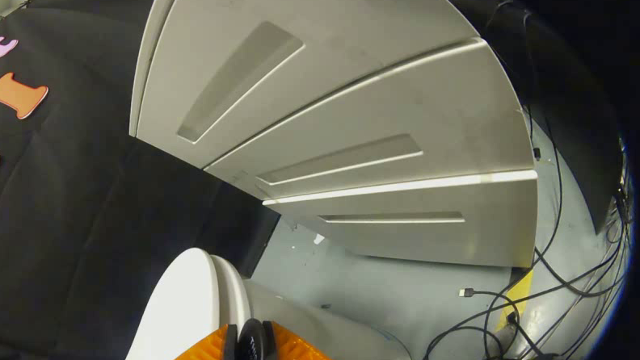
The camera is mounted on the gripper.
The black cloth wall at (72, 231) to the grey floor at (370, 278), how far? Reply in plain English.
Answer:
Straight-line distance, the black cloth wall at (72, 231) to the grey floor at (370, 278): 97.1 cm.
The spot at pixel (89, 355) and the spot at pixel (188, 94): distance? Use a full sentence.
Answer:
The distance from the spot at pixel (89, 355) to the spot at pixel (188, 94) is 125.3 cm.
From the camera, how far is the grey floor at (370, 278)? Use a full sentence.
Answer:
The grey floor at (370, 278) lies at roughly 65.8 cm from the camera.
